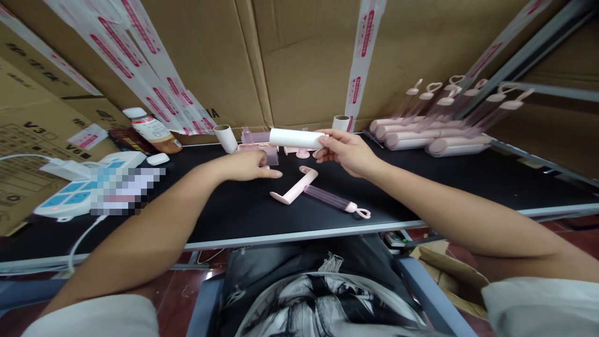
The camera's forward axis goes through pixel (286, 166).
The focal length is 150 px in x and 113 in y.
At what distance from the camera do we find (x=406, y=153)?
0.421 metres

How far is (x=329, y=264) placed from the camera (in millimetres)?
379

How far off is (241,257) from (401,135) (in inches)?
24.39

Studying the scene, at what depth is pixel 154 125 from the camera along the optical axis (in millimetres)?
388

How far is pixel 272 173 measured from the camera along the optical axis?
0.976 ft

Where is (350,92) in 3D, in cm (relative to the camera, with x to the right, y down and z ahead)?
(17.6, -27.2, 40.7)

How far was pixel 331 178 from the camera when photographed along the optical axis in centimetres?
36.3

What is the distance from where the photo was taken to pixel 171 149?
17.59 inches

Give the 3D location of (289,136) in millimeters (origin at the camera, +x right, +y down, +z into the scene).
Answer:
(5, -75, 270)

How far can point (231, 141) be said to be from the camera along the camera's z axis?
1.361 ft

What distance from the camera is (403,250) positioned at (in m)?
0.846

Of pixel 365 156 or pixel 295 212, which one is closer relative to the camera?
pixel 365 156

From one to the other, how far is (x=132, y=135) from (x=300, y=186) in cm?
52.4

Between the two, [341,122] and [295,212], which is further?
[341,122]

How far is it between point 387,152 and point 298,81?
0.347m

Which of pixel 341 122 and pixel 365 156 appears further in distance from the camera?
pixel 341 122

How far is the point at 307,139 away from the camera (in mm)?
269

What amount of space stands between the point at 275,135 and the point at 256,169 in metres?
0.089

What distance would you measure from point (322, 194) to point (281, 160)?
0.577 ft

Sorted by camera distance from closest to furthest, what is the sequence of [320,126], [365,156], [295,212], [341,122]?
[365,156] < [295,212] < [341,122] < [320,126]

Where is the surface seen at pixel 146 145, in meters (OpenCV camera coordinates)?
(-0.431, -0.089, 0.456)

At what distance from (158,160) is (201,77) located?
305 mm

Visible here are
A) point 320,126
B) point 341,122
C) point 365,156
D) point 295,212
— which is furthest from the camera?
point 320,126
